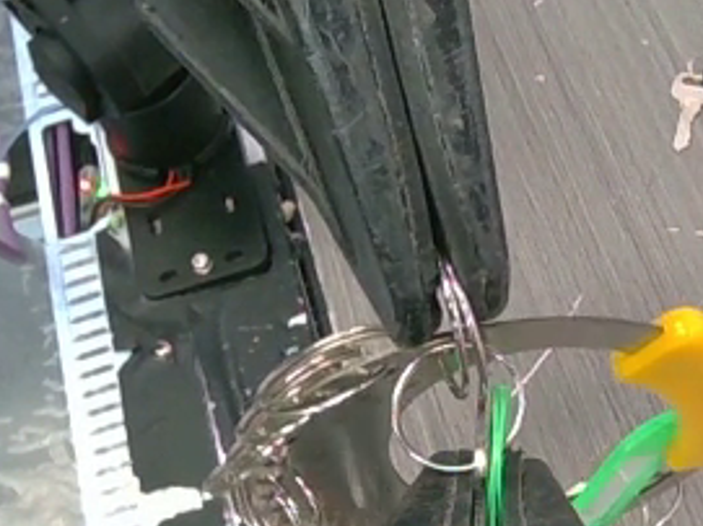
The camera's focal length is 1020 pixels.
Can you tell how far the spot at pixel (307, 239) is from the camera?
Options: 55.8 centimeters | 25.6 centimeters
55.8 centimeters
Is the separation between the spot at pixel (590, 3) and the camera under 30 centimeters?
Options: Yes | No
No
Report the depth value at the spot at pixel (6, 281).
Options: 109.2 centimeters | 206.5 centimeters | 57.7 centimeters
57.7 centimeters
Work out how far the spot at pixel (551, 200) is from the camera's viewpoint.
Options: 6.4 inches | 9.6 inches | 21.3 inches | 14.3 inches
21.3 inches
